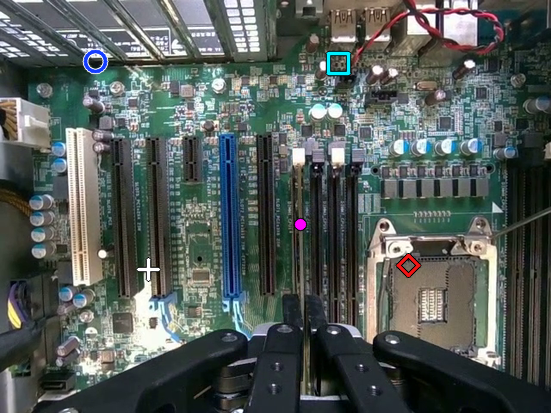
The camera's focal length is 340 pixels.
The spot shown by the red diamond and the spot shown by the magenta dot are 6.8 cm apart.
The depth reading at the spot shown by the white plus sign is 20.0 cm.
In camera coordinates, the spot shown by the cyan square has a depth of 19.2 cm.
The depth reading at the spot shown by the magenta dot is 19.1 cm.
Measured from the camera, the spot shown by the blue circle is 18.9 cm away.
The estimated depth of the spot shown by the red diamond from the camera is 19.7 cm.
